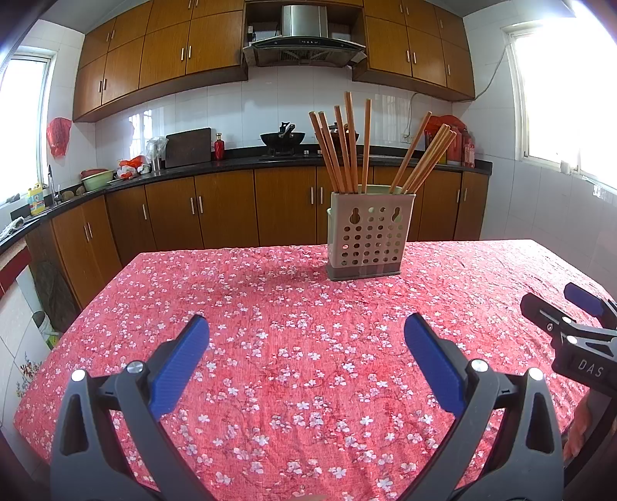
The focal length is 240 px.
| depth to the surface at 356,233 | 348 mm |
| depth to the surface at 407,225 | 355 mm |
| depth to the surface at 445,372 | 66 mm |
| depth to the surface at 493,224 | 1578 mm |
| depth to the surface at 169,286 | 355 mm |
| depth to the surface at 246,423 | 161 mm |
